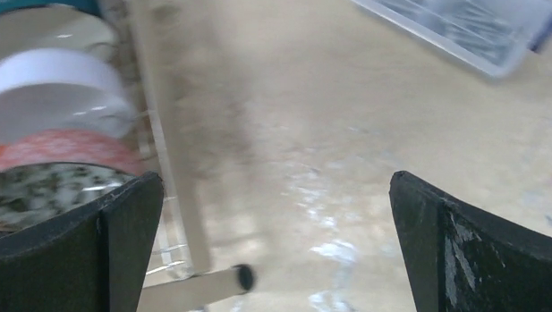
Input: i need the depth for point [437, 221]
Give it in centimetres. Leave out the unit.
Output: 10.8
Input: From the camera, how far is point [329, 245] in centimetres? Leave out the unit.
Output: 29.8
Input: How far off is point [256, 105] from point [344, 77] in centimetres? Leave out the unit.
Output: 8.1
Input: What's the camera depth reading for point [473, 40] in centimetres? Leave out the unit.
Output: 24.3
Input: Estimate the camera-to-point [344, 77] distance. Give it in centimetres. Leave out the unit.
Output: 31.2
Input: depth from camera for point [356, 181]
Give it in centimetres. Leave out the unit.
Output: 29.7
